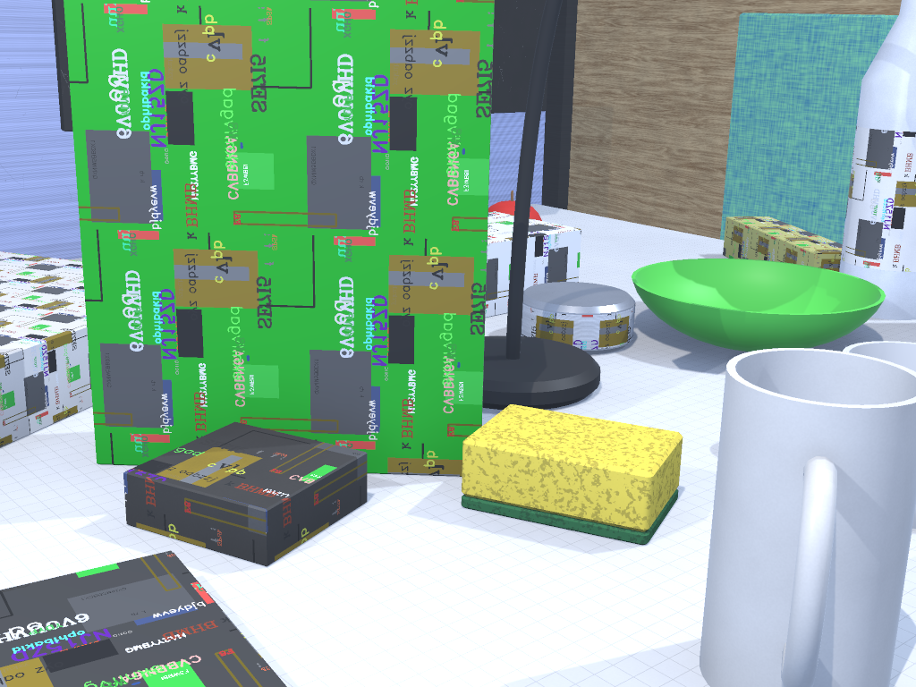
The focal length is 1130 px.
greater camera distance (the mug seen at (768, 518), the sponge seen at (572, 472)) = the sponge
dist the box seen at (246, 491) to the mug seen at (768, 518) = 0.230 m
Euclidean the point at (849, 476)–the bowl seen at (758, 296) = 0.576 m
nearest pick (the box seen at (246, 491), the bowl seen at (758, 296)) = the box
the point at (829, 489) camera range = 0.335 m
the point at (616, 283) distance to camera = 1.021 m
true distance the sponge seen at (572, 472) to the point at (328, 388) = 0.135 m
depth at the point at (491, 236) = 0.900 m
